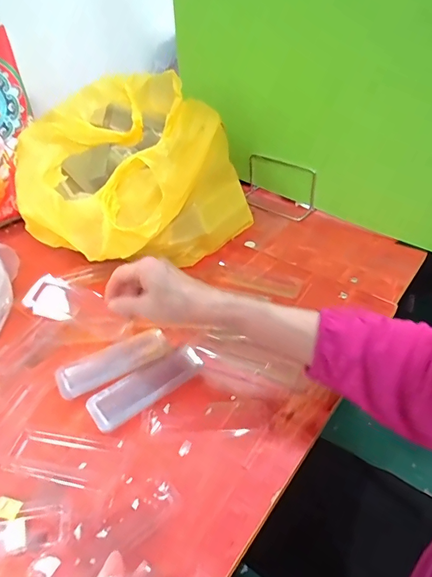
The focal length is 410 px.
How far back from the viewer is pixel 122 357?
0.519 m

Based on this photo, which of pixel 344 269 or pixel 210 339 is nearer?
pixel 210 339

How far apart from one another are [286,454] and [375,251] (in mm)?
405

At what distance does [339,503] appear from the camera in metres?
0.572

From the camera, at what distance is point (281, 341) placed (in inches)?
17.42

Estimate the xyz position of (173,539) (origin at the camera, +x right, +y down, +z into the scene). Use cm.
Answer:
(-3.9, 22.7, 37.0)

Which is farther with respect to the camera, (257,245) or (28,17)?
(28,17)

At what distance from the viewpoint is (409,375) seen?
37.5 centimetres

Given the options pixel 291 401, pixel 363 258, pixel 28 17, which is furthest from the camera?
pixel 28 17

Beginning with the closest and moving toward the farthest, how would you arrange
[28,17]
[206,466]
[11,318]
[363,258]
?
1. [206,466]
2. [11,318]
3. [363,258]
4. [28,17]

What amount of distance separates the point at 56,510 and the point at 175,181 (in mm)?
421

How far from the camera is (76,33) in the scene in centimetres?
123.9

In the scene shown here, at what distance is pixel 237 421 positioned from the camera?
45.6 cm

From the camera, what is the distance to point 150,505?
396 millimetres

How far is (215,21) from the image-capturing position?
2.151 ft

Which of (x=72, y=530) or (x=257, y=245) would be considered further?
(x=257, y=245)

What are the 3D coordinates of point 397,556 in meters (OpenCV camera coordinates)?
(0.234, 0.345, 0.528)

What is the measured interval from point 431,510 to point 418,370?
26.7 centimetres

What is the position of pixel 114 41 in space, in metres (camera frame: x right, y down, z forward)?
(-0.308, -0.748, 1.241)

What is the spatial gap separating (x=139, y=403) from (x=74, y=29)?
1223 millimetres

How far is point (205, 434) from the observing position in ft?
1.472

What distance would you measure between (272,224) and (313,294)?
0.692 feet

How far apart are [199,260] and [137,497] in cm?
37.8
